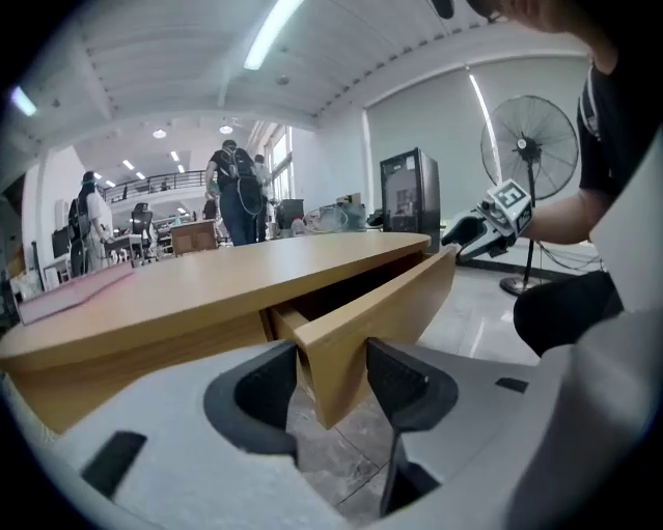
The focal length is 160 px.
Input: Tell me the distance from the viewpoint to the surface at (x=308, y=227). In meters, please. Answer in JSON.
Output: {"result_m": 2.55}
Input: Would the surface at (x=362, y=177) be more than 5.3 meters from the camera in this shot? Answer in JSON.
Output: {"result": false}
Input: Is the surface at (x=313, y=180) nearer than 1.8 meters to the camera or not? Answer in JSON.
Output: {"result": false}
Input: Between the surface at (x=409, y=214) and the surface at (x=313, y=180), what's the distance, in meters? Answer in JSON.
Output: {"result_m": 2.77}
